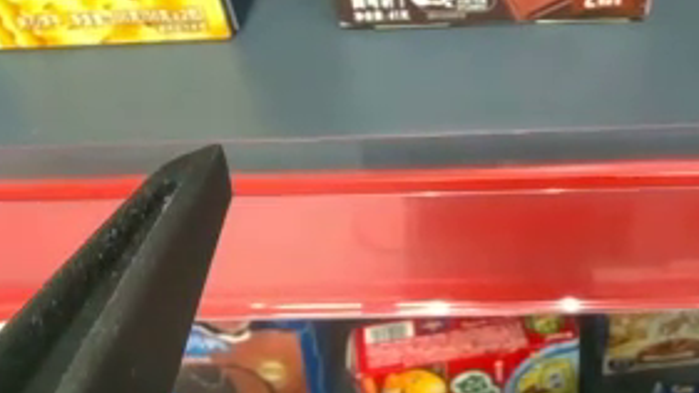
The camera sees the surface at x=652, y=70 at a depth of 21.4 cm.
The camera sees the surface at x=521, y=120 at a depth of 20.7 cm.
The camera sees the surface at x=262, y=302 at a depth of 21.4 cm.
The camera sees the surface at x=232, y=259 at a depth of 21.6 cm.
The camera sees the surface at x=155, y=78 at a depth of 24.0 cm.
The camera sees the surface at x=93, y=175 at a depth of 23.0 cm.
